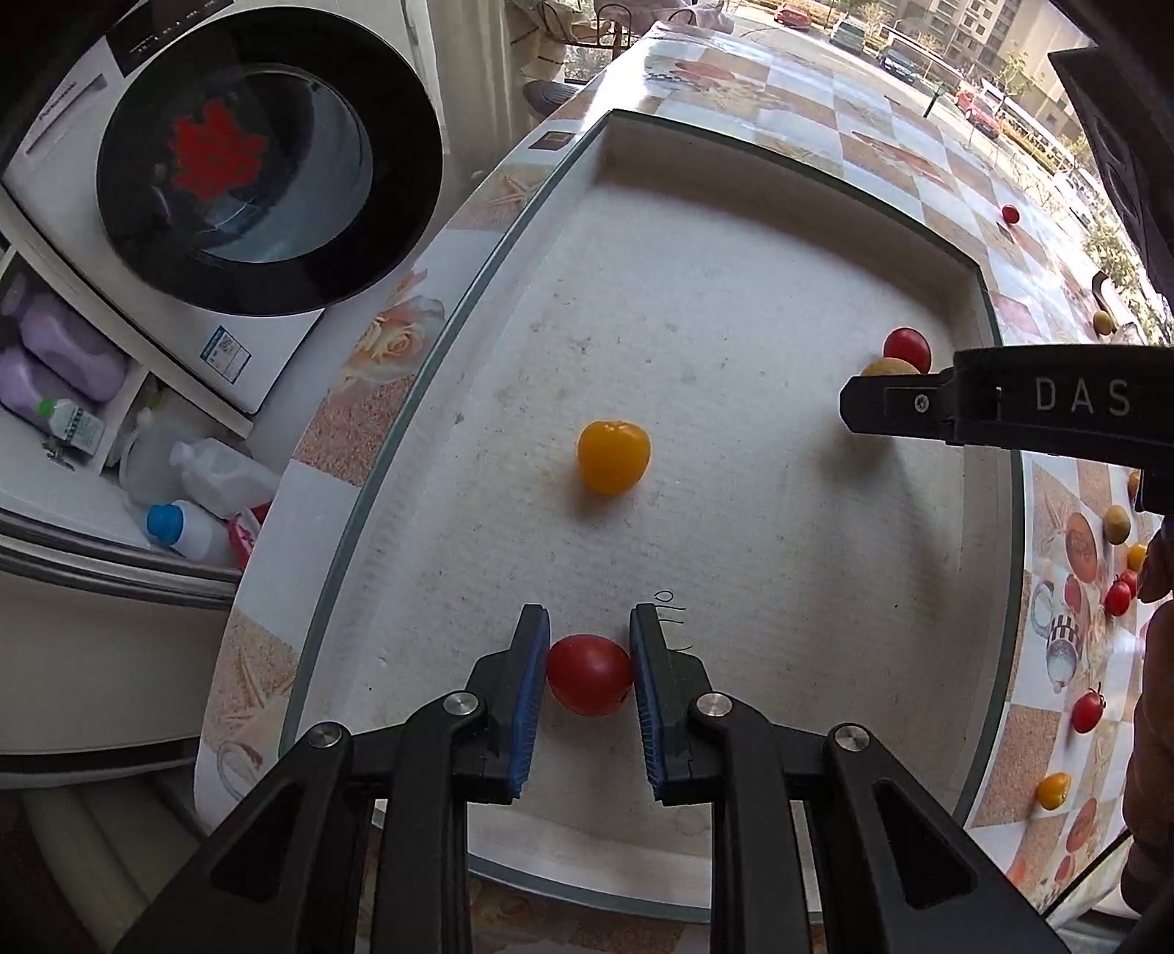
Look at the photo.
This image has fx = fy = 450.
the yellow tomato at (x=613, y=456) width ... 2.1 cm
the red cherry tomato at (x=588, y=674) camera distance ... 10.9 cm
the shallow white box at (x=734, y=183) depth (from camera) ... 17.8 cm
viewer distance to the yellow tomato at (x=613, y=456) ... 12.7 cm
